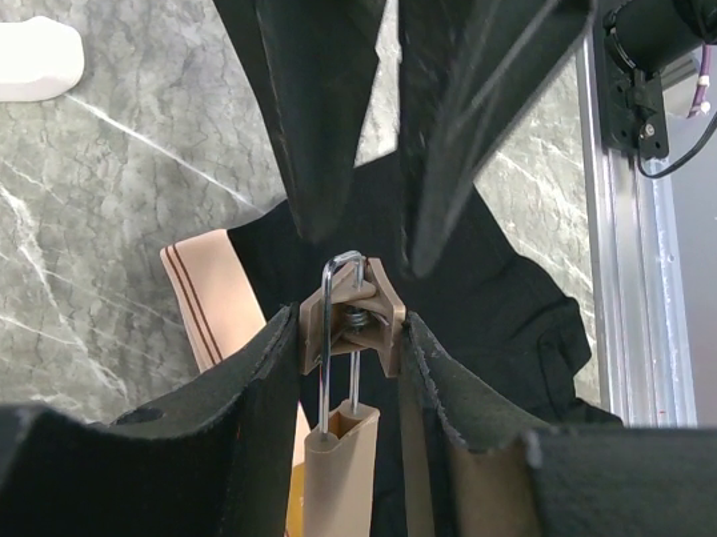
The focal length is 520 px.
tool tip to the black fabric at (x=499, y=313):
19.8 cm
